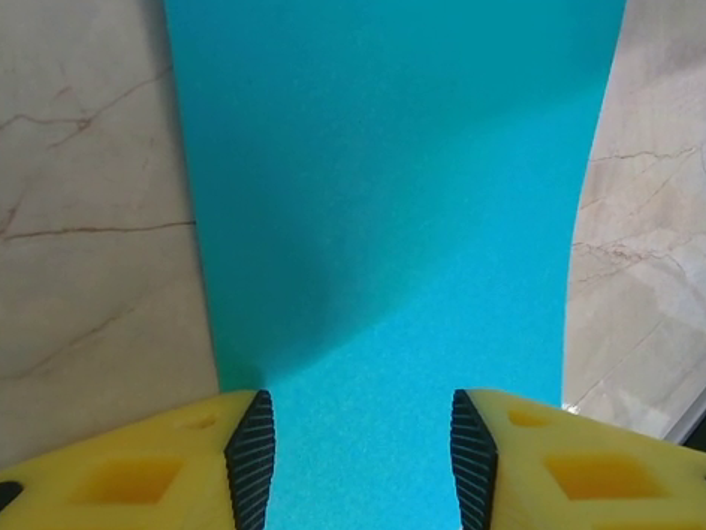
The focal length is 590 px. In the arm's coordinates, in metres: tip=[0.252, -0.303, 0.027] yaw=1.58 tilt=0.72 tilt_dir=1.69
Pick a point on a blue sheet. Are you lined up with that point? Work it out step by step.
Blue sheet: pixel (395, 8)
Where the gripper would land if it went straight down: (317, 385)
Offset right in the picture: about 0.015 m
Offset up in the picture: about 0.061 m
Picture right, in the arm's axes = (cos(yaw), sin(yaw)) = (cos(1.58), sin(1.58)) = (-0.009, 1.000)
Picture up, in the arm's axes = (-sin(yaw), cos(yaw)) = (-1.000, -0.009)
Move = offset right * picture right + offset up * picture up = 0.015 * (-0.009, 1.000) + 0.061 * (-1.000, -0.009) = (-0.061, 0.014) m
Goal = tip + move = (0.252, -0.303) + (-0.061, 0.014) = (0.191, -0.289) m
Distance to move = sqrt((-0.061)^2 + 0.014^2) = 0.063 m
Lined up (within 0.02 m)? 0.063 >= 0.02, so no
